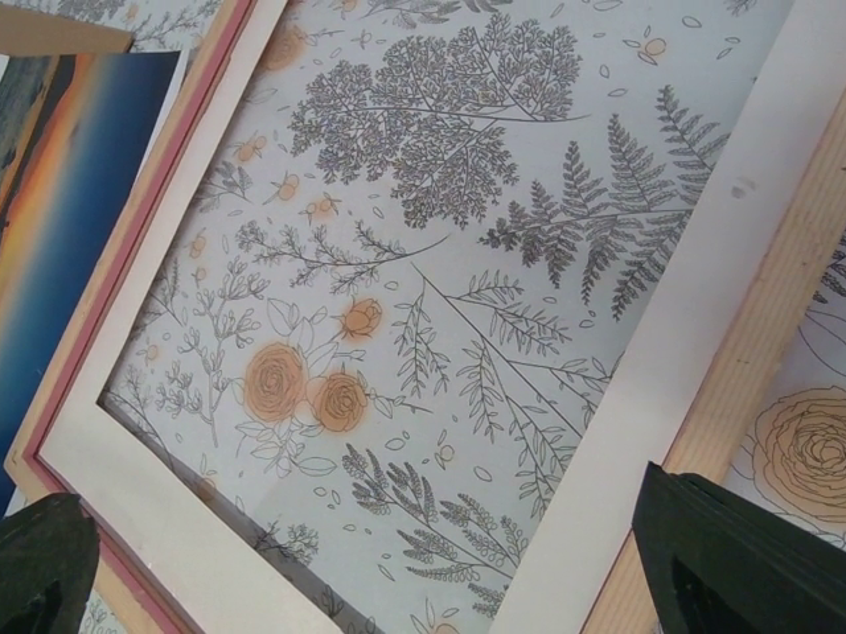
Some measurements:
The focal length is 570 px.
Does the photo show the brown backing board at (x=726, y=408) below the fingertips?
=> No.
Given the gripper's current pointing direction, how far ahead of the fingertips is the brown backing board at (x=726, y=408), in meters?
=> 0.069 m.
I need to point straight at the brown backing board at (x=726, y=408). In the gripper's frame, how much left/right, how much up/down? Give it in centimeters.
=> Right by 10.5 cm, down by 2.2 cm.
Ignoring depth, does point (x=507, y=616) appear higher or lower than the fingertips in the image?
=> Lower.
